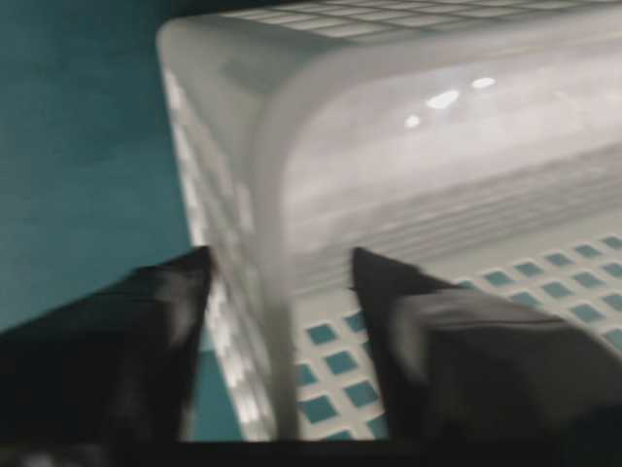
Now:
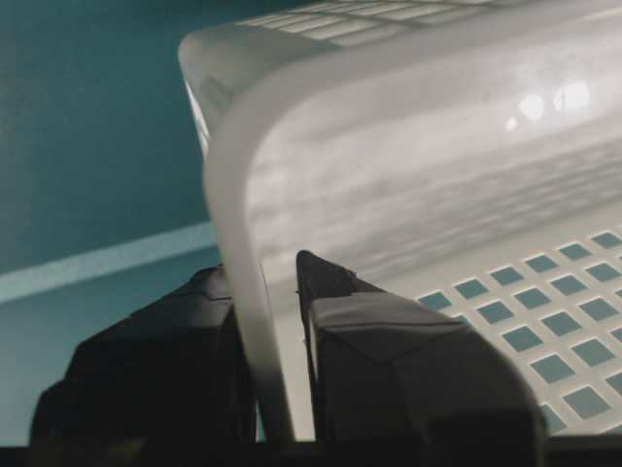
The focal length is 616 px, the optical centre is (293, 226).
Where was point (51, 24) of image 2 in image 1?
[96, 86]
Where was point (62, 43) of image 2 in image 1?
[109, 108]
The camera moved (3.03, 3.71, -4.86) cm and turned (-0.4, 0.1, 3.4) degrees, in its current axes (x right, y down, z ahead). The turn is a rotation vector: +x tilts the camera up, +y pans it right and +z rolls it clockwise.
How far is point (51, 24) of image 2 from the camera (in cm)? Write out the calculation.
In image 1: (96, 86)
Lens distortion: small
Corrected for the turn = (96, 86) rotated by (0.4, -0.1, -3.4) degrees = (86, 93)
Disparity in y = 93 − 24 = 69 px
Pixels from centre = 93 − 226 = -133 px
Depth = (focal length × move down − pixels from centre × move ahead) / disparity = (616 × 3.71 − (-133) × (-4.86)) / 69 = (2285.36 − 646.38) / 69 = 1638.98 / 69 = 23.8 cm
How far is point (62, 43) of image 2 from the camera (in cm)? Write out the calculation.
In image 1: (109, 108)
Lens distortion: small
Corrected for the turn = (109, 108) rotated by (0.4, -0.1, -3.4) degrees = (101, 115)
Disparity in y = 115 − 43 = 72 px
Pixels from centre = 115 − 226 = -111 px
Depth = (focal length × move down − pixels from centre × move ahead) / disparity = (616 × 3.71 − (-111) × (-4.86)) / 72 = (2285.36 − 539.46) / 72 = 1745.9 / 72 = 24.2 cm
